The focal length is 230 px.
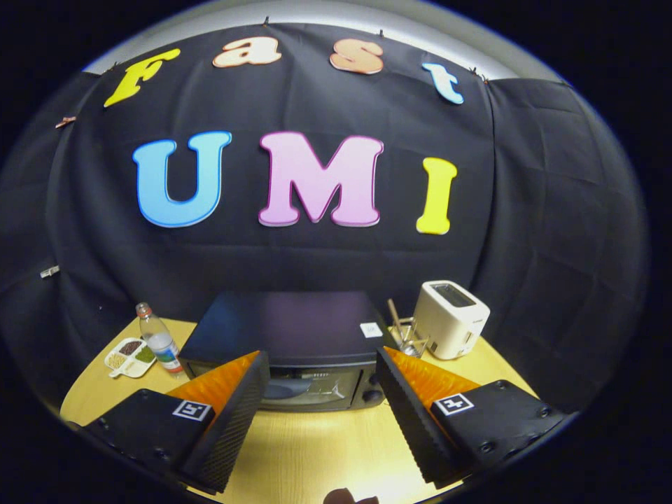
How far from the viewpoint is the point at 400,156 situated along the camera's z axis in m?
0.652

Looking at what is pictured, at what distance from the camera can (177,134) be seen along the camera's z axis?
48.0 cm

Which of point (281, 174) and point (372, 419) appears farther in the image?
point (281, 174)

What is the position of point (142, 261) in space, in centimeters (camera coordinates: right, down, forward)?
(-63.0, 2.7, 55.4)

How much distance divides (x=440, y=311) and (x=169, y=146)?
92.8 centimetres

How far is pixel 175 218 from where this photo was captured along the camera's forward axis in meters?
0.553

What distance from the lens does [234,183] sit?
0.571m

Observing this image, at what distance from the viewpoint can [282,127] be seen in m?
0.554

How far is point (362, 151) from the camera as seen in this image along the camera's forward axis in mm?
619

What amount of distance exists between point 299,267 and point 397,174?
1.477 feet

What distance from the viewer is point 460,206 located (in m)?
0.753

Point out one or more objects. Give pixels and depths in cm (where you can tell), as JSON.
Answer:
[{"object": "toaster oven", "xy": [295, 337], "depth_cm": 31.4}, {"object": "clear plastic bottle", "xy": [160, 341]}, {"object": "white pop-up toaster", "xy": [450, 318], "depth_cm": 47.2}, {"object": "wooden counter", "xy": [301, 448]}, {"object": "knob", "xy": [370, 395], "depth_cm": 30.7}]

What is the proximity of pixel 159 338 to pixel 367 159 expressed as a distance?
2.418ft

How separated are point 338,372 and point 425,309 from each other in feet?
1.289

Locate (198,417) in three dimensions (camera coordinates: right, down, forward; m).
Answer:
(-0.047, 0.067, 0.048)

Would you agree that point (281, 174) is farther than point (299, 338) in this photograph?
Yes

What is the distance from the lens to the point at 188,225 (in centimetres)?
57.0
